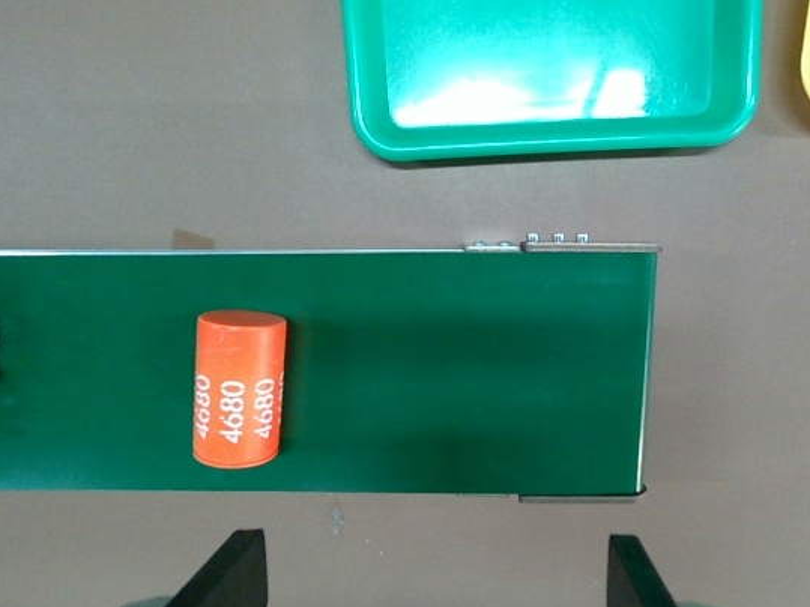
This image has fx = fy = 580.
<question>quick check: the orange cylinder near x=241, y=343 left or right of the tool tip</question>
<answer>Left</answer>
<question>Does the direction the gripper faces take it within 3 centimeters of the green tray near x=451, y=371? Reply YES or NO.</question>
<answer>YES</answer>
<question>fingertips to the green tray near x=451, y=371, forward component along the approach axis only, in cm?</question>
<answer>18.6 centimeters</answer>
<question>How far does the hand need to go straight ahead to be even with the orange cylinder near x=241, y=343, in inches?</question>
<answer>6.1 inches</answer>
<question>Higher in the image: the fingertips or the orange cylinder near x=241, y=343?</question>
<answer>The orange cylinder near x=241, y=343</answer>
